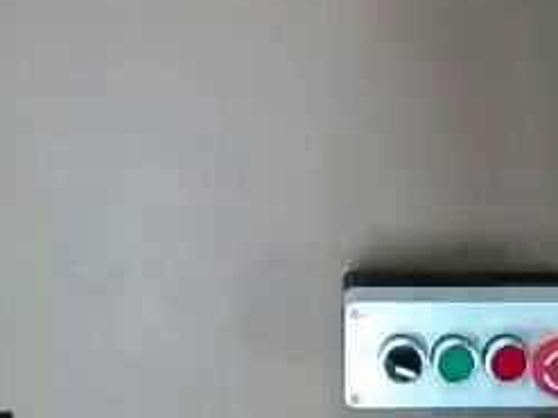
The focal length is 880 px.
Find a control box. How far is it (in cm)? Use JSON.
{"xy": [475, 340], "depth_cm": 55.8}
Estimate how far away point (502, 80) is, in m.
0.602
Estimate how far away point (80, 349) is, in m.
0.628
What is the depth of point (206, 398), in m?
0.635
